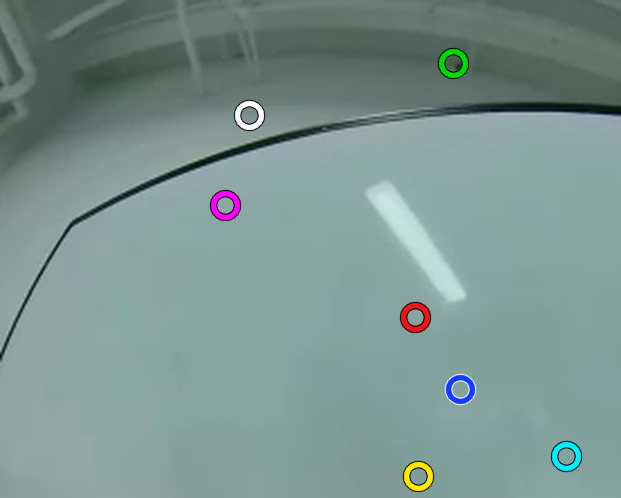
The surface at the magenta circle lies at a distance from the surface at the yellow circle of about 33.7 cm.
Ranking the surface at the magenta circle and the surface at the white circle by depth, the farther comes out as the surface at the white circle.
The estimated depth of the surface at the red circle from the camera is 19.4 cm.
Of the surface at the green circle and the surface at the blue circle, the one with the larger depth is the surface at the green circle.
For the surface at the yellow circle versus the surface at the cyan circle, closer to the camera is the surface at the cyan circle.
